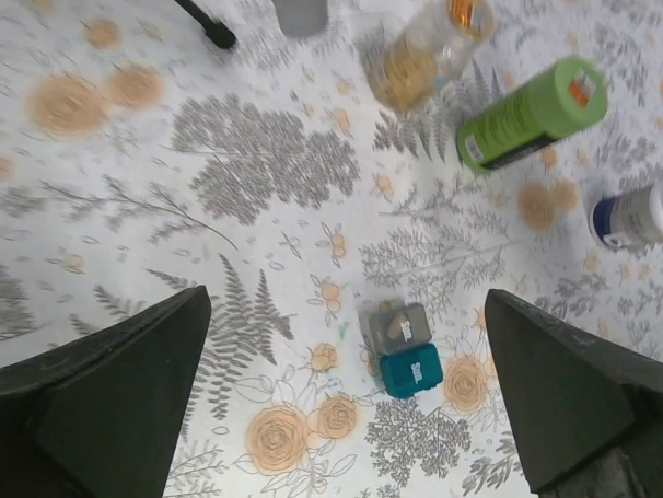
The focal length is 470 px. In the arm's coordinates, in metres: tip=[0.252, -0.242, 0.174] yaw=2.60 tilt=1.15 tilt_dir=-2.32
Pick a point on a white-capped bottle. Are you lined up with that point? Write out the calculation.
White-capped bottle: at (653, 215)
Where the gripper would land if it went straight down: (239, 326)
Offset right in the image ≈ 0.322 m
Offset up in the image ≈ 0.095 m
Image right, in the arm's axes = (cos(yaw), sin(yaw)) = (cos(2.60), sin(2.60)) = (-0.857, 0.516)
Image up, in the arm's axes = (-sin(yaw), cos(yaw)) = (-0.516, -0.857)
Move = offset right × image right + offset up × image up = 0.322 × (-0.857, 0.516) + 0.095 × (-0.516, -0.857) = (-0.325, 0.085) m
Target = tip + move = (0.252, -0.242) + (-0.325, 0.085) = (-0.073, -0.157) m
Distance to move = √((-0.325)² + 0.085²) = 0.336 m
Lined up (within 0.02 m)? 0.336 ≥ 0.02, so no
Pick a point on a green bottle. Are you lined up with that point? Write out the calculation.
Green bottle: at (532, 113)
Where the gripper would land if it went straight down: (239, 326)
Offset right in the image ≈ 0.174 m
Offset up in the image ≈ 0.144 m
Image right, in the arm's axes = (cos(yaw), sin(yaw)) = (cos(2.60), sin(2.60)) = (-0.857, 0.516)
Image up, in the arm's axes = (-sin(yaw), cos(yaw)) = (-0.516, -0.857)
Move = offset right × image right + offset up × image up = 0.174 × (-0.857, 0.516) + 0.144 × (-0.516, -0.857) = (-0.223, -0.034) m
Target = tip + move = (0.252, -0.242) + (-0.223, -0.034) = (0.029, -0.276) m
Distance to move = √((-0.223)² + (-0.034)²) = 0.226 m
Lined up (within 0.02 m)? 0.226 ≥ 0.02, so no
